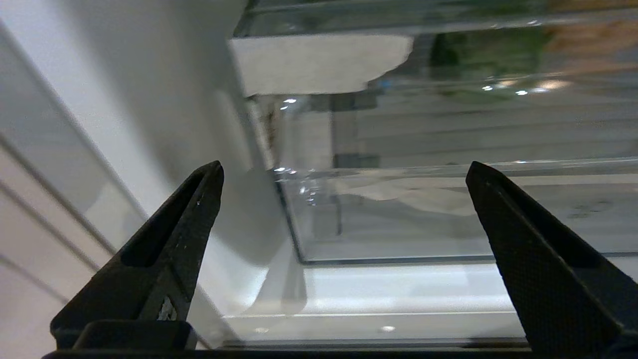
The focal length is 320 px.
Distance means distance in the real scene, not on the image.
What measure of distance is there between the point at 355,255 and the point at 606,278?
0.159 metres

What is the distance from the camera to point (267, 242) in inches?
8.68

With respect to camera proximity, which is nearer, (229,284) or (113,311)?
(113,311)

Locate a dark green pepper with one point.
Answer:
(486,60)

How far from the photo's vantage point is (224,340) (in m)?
0.211

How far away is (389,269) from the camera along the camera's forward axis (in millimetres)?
214

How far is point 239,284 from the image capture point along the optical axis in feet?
0.662

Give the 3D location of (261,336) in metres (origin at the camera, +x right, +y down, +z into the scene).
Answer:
(-0.039, 0.102, 0.211)

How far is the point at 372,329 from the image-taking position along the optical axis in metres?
0.208

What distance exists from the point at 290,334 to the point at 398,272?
8.3cm

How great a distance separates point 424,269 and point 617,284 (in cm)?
14.7

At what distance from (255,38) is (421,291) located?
175 mm

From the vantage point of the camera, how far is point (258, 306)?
20.6 centimetres

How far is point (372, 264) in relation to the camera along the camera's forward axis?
21.8cm

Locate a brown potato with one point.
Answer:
[593,42]

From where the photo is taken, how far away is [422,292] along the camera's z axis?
205mm

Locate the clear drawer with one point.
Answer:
[448,209]

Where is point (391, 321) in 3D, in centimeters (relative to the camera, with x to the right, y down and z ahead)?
(4.4, 8.9, 20.4)
